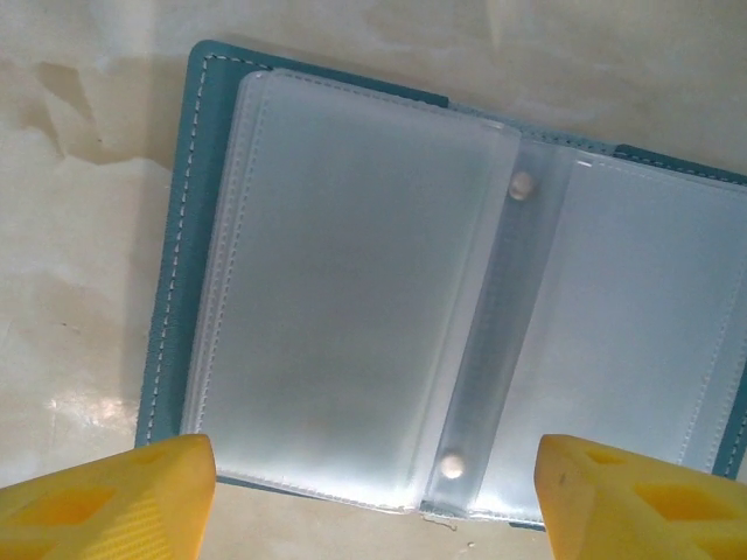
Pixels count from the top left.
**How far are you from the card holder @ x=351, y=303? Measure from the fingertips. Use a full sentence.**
The card holder @ x=351, y=303 lies roughly 0.03 meters from the fingertips.

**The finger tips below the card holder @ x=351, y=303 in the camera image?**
Yes.

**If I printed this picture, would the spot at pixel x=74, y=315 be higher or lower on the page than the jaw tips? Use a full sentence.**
In the picture, the spot at pixel x=74, y=315 appears higher than the jaw tips.

